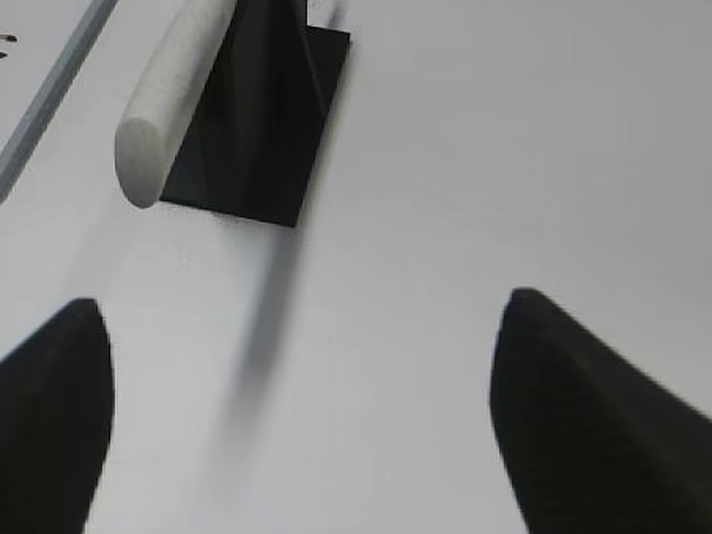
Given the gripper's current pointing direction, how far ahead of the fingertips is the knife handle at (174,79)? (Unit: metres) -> 0.169 metres.
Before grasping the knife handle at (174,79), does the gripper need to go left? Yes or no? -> Yes.
